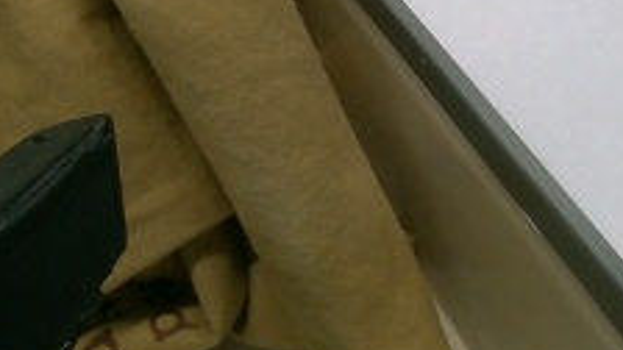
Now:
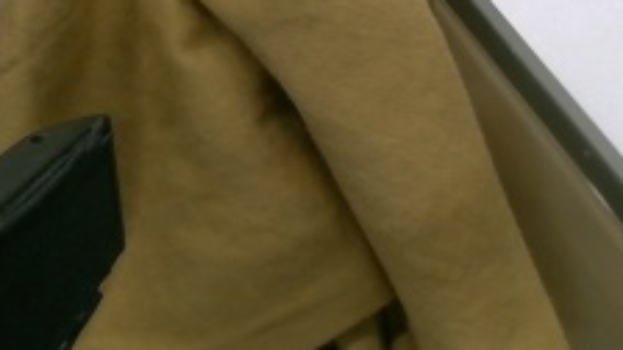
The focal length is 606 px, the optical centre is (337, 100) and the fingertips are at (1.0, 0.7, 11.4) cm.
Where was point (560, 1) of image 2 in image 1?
out of view
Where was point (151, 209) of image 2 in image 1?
out of view
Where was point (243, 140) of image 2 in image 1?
[65, 37]
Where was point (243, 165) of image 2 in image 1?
[66, 62]
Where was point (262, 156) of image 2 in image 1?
[87, 55]
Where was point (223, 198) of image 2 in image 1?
[48, 98]
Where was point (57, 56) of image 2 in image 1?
out of view
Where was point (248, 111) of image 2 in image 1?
[72, 9]
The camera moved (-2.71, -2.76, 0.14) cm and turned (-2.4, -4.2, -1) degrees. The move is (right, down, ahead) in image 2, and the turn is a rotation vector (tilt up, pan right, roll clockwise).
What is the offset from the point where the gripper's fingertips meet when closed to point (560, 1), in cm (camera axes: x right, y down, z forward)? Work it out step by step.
Same point in image 1: out of view, so can't triangulate
Estimated depth ≈ 27.7 cm
Right of the camera = (x - centre x) * depth / focal length = (560 - 337) * 27.7 / 606 = 10.2 cm
Down from the camera = (y - centre y) * depth / focal length = (1 - 100) * 27.7 / 606 = -4.5 cm
From the fingertips = (right, down, depth) - fingertips = (10.2, -4.5, 27.7) - (1.0, 0.7, 11.4) = (9.2, -5.2, 16.3) cm
Between the fingers? no
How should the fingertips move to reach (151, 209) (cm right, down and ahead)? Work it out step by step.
Same point in image 1: out of view, so can't triangulate
Estimated depth ≈ 14.2 cm
Right of the camera = (x - centre x) * depth / focal length = (151 - 337) * 14.2 / 606 = -4.4 cm
Down from the camera = (y - centre y) * depth / focal length = (209 - 100) * 14.2 / 606 = 2.6 cm
From the fingertips = (right, down, depth) - fingertips = (-4.4, 2.6, 14.2) - (1.0, 0.7, 11.4) = (-5.4, 1.9, 2.8) cm
Between the fingers? no
